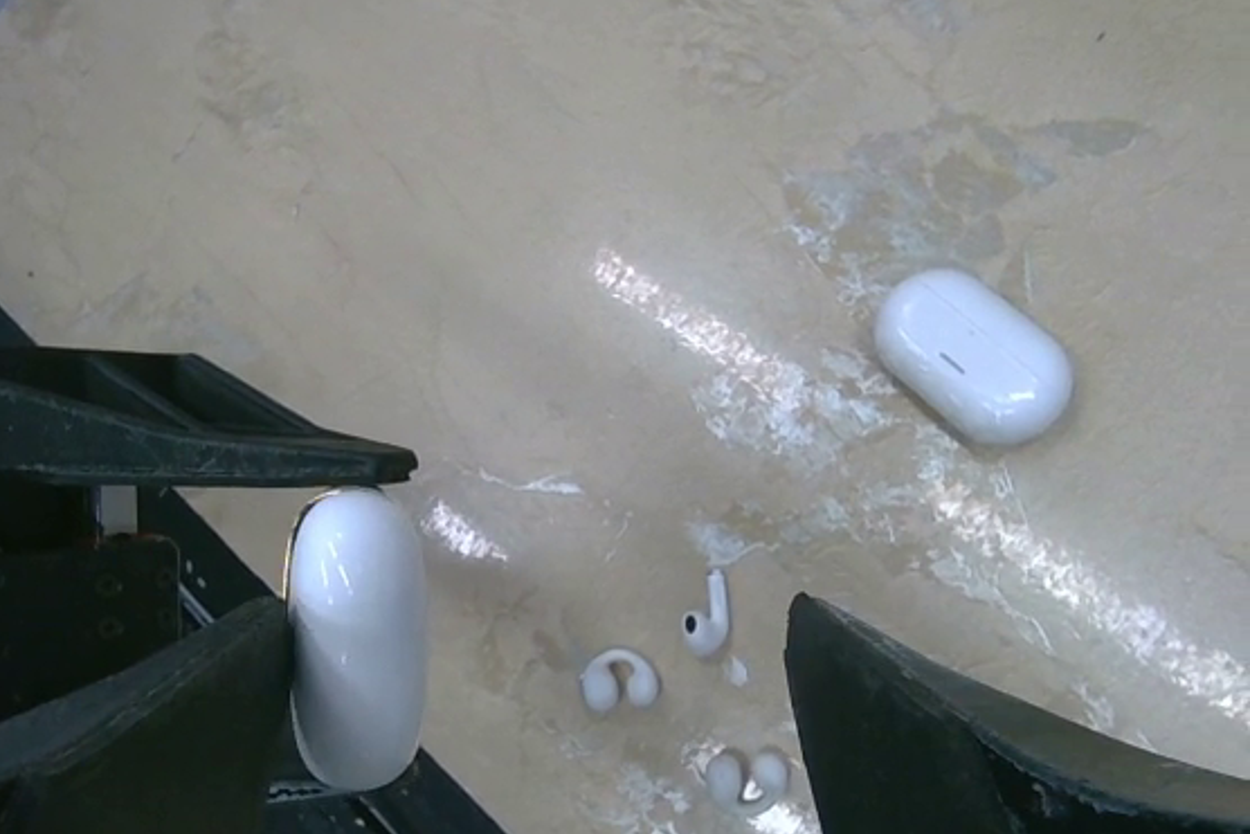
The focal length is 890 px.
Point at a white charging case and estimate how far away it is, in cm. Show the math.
Position in the image: (963, 349)
Edge pixels: (893, 290), (1053, 424)
Span in the image = sqrt((1053 - 893)^2 + (424 - 290)^2) = 209 px
Physical span: about 6.7 cm
Distance from the camera = focal length * physical span / span in the image = 890 * 6.7 / 209 = 28.5 cm
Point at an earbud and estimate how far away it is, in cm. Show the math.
Position in the image: (599, 677)
Edge pixels: (580, 683), (654, 674)
Span in the image = sqrt((654 - 580)^2 + (683 - 674)^2) = 75 px
Physical span: about 2.7 cm
Distance from the camera = focal length * physical span / span in the image = 890 * 2.7 / 75 = 32.0 cm
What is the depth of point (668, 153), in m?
0.356
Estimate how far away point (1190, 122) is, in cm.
28.8
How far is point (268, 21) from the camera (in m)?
0.448
